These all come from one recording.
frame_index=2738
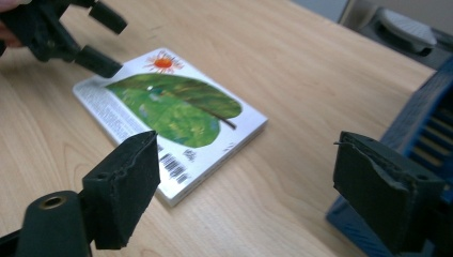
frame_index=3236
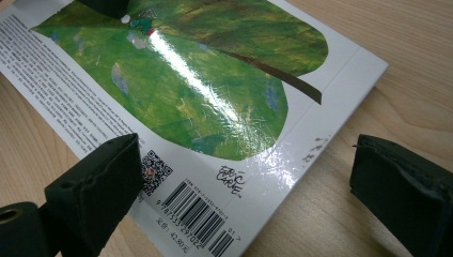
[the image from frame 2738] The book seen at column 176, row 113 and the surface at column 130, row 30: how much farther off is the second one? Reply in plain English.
The surface at column 130, row 30 is more remote from the camera than the book seen at column 176, row 113 by 112 mm.
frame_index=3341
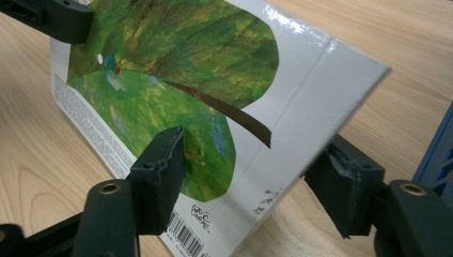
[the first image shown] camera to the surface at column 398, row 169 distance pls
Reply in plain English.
From where the picture was taken, the surface at column 398, row 169 is about 65 mm away.
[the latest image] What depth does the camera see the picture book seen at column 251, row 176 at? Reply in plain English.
Relative to the camera, the picture book seen at column 251, row 176 sits at a depth of 77 mm.
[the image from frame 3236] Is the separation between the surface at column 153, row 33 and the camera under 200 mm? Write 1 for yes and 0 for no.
1
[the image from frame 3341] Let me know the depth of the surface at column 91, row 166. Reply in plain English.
The z-distance from the camera to the surface at column 91, row 166 is 168 mm.
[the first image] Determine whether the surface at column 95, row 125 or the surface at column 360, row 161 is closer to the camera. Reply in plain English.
Depth-wise, of the surface at column 95, row 125 and the surface at column 360, row 161, the nearer is the surface at column 360, row 161.
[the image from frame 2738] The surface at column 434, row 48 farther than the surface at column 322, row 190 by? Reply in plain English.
The distance from the camera to the surface at column 434, row 48 minus the distance to the surface at column 322, row 190 comes out to 1392 mm.
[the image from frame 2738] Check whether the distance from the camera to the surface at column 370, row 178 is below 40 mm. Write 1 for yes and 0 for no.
0
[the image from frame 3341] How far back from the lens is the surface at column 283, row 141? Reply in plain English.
Looking through the camera, the surface at column 283, row 141 is about 70 mm away.
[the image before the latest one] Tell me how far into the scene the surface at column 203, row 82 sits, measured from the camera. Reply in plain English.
Along the camera's viewing axis, the surface at column 203, row 82 is 97 mm out.
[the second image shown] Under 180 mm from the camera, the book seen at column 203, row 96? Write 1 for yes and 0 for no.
1
